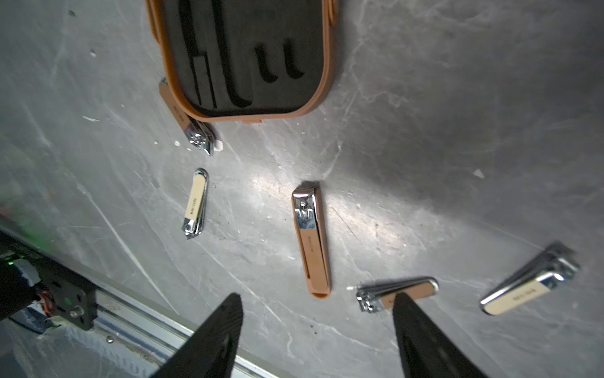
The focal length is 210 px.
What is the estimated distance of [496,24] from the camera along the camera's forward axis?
0.104 m

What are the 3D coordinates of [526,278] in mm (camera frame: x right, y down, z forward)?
(134, 53, 129)

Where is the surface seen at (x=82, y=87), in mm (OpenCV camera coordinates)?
(-190, -78, 180)

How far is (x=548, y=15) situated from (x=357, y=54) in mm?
87

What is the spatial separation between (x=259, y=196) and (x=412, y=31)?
135 millimetres

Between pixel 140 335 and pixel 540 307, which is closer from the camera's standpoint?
pixel 540 307

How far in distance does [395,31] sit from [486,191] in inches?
3.93

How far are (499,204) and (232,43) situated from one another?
0.184 meters

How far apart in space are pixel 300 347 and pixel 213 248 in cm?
11.9

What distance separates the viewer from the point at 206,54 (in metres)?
0.135

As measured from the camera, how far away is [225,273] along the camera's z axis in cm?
19.7

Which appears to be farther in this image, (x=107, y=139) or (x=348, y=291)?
(x=107, y=139)

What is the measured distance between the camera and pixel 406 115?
12.4 centimetres

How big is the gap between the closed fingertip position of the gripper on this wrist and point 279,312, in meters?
0.116

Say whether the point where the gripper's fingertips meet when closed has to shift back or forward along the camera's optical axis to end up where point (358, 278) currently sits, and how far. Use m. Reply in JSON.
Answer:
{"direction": "forward", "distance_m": 0.068}

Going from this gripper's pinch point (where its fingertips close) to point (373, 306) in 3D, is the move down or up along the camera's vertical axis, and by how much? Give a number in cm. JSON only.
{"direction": "down", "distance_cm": 3.2}

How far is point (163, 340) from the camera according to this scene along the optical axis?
0.829ft

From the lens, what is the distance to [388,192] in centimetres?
13.9

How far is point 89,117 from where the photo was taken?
0.187 m

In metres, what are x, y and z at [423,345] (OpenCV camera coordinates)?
(0.039, 0.049, 0.071)

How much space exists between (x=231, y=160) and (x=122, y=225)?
0.152 m

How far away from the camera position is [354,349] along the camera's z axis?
18.3 cm

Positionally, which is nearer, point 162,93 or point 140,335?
point 162,93

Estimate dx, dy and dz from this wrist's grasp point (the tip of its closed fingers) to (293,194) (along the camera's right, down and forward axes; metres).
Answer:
(-0.010, -0.045, 0.053)

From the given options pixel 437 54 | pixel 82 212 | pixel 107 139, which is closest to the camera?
pixel 437 54

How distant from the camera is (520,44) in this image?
0.340 feet

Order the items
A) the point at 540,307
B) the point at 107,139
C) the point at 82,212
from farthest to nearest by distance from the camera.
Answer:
the point at 82,212 → the point at 107,139 → the point at 540,307
